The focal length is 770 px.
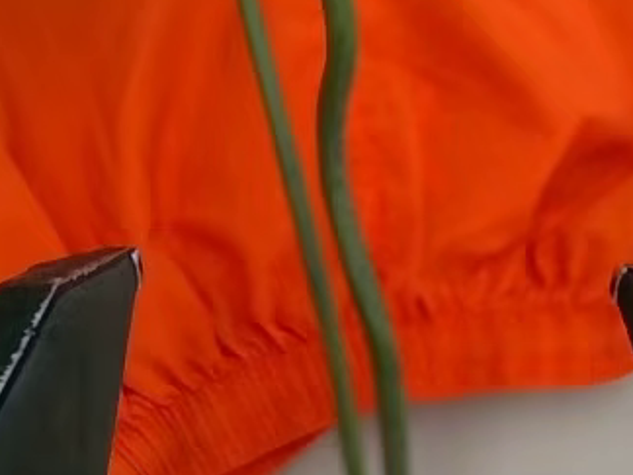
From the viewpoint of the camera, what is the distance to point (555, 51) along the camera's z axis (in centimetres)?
18.2

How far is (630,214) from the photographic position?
17.7cm

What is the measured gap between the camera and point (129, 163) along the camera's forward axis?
0.185m

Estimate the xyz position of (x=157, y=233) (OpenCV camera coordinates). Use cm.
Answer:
(-3.6, -0.1, 17.7)

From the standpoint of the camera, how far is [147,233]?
0.176 m

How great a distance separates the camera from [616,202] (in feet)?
0.583

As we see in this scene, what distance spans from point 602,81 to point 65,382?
0.495ft

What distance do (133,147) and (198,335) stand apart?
4.9 centimetres

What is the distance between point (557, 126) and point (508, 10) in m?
0.031

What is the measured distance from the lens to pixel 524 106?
0.177 m

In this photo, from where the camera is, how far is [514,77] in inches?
7.02

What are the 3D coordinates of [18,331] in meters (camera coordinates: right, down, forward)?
(-0.027, 0.008, 0.069)

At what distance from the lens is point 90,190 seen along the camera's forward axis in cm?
18.1

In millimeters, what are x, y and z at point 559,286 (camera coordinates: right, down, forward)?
(55, 11, 174)

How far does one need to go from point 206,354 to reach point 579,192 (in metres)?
0.094

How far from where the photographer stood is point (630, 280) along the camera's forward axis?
99mm
